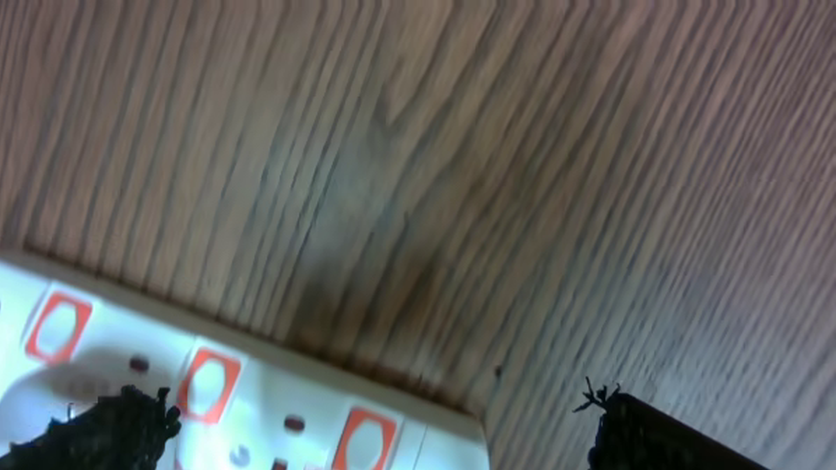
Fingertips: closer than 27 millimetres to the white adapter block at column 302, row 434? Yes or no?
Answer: No
